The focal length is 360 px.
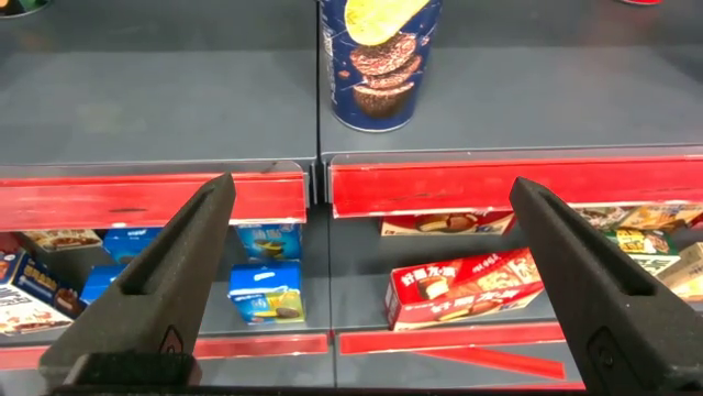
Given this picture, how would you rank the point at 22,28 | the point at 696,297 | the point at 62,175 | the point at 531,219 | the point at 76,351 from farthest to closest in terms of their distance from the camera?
the point at 696,297, the point at 22,28, the point at 62,175, the point at 531,219, the point at 76,351

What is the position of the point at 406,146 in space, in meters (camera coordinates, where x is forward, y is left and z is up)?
(0.256, -0.041, 0.036)

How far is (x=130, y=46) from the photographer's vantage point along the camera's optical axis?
0.34 m

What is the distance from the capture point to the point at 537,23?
35.6 centimetres

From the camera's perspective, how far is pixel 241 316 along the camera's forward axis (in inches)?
22.81

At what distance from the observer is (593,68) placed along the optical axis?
313 mm

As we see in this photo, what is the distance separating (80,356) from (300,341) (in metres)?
0.55

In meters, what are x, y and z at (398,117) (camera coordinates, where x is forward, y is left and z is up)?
(0.257, -0.035, 0.057)

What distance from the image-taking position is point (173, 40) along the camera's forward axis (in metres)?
0.34

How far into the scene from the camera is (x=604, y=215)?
1.932 ft

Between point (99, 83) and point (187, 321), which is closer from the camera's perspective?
point (187, 321)

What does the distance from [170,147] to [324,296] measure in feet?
1.36

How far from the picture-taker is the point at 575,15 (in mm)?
365

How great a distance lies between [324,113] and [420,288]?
31.7cm

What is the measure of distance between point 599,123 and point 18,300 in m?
0.71

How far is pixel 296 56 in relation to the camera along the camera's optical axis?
12.78 inches

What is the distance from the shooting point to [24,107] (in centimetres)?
28.3

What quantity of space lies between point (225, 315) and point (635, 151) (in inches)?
22.29

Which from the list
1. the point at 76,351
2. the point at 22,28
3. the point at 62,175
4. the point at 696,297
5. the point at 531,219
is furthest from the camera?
the point at 696,297

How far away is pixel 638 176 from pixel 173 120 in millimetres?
351

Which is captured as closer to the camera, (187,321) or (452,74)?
(187,321)

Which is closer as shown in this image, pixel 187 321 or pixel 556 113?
pixel 187 321

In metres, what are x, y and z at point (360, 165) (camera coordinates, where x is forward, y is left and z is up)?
(0.249, -0.008, 0.022)
